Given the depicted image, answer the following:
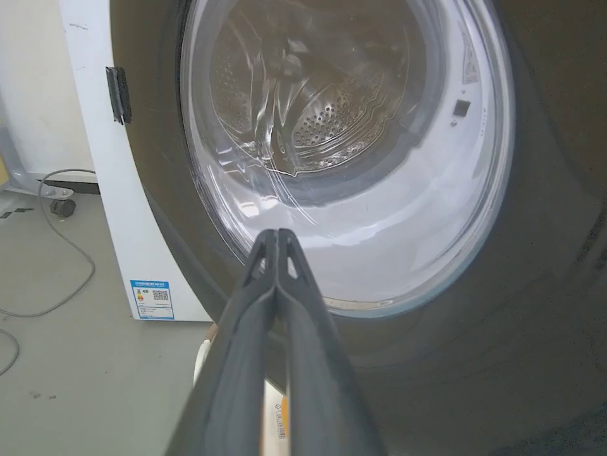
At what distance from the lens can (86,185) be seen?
96.0 cm

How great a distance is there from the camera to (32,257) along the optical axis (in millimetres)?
736

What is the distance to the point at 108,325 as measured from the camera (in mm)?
612

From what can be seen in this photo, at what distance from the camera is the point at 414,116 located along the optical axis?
1.422 ft

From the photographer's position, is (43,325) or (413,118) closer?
(413,118)

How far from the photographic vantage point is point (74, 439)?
446mm

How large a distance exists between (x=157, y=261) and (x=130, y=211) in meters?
0.10

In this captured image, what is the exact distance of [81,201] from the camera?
3.158 ft

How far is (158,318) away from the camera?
23.72 inches

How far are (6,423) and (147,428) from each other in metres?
0.23

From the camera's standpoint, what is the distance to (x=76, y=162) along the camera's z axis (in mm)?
924

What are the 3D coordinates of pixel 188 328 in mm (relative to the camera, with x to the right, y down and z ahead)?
(-242, 211, 634)

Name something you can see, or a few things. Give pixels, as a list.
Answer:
- glass (349, 145)

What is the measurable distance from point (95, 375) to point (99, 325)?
11.6 centimetres

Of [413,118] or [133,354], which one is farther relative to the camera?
[133,354]

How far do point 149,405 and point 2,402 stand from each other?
0.25m

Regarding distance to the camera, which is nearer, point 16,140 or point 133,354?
point 133,354

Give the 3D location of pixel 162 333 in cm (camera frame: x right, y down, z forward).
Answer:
(-29.1, 21.7, 61.7)
